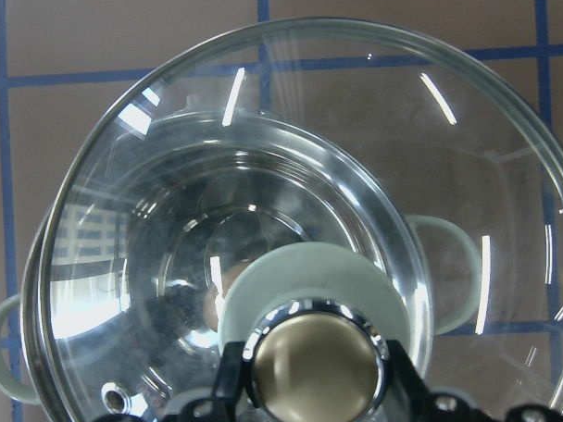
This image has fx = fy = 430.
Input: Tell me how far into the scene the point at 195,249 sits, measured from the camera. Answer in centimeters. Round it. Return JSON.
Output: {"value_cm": 28}
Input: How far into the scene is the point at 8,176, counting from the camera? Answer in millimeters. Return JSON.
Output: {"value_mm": 393}
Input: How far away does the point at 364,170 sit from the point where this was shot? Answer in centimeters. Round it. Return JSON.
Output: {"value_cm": 26}
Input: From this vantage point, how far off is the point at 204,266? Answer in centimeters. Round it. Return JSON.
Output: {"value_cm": 29}
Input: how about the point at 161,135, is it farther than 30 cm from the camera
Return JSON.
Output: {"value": false}
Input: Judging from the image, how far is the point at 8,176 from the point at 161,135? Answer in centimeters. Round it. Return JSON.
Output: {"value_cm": 26}
